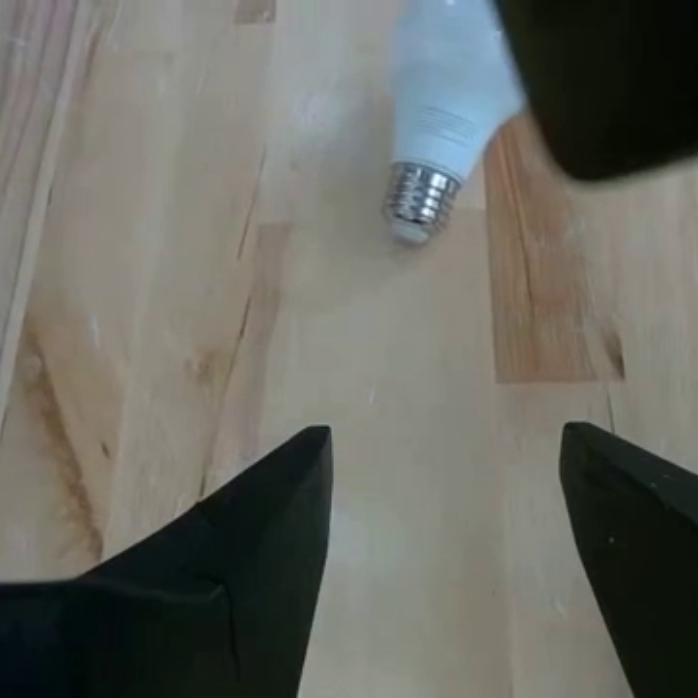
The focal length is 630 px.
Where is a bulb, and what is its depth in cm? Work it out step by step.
Position in the image: (456, 80)
Opposite edges: (393, 119), (500, 124)
Size in pixels = √((500 − 393)² + (124 − 119)²) = 107 px
Actual size ≈ 3.9 cm
Depth = focal length × actual size ÷ size in pixels = 630 × 3.9 ÷ 107 = 23.0 cm
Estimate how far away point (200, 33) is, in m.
0.295
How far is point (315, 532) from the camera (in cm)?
8.9
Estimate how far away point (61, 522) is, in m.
0.221
